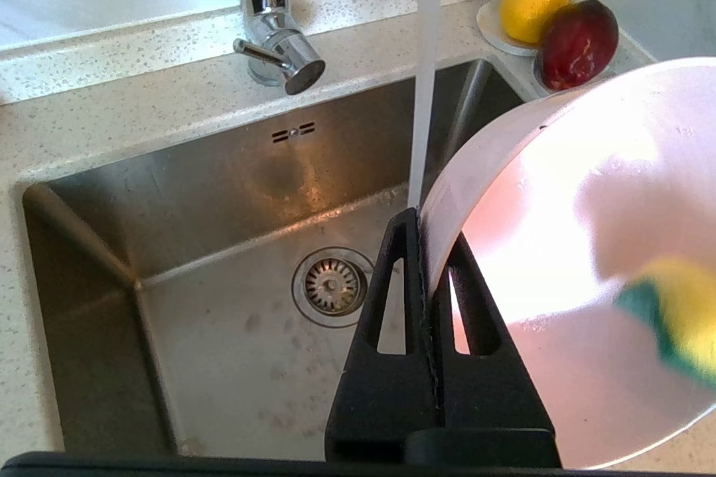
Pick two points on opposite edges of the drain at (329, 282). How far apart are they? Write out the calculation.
Actual span ≈ 11.1 cm
Edge pixels: (317, 324), (340, 247)
Span in pixels = √((340 − 317)² + (324 − 247)²) = 80 px
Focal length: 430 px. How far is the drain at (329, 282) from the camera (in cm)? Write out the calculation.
Distance from the camera = focal length × actual span ÷ span in pixels = 430 × 11.1 ÷ 80 = 59.7 cm
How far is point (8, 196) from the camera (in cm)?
35.1
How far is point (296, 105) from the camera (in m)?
0.443
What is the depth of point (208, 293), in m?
0.550
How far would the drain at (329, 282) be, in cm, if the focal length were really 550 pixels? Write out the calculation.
Distance from the camera = focal length × actual span ÷ span in pixels = 550 × 11.1 ÷ 80 = 76.3 cm
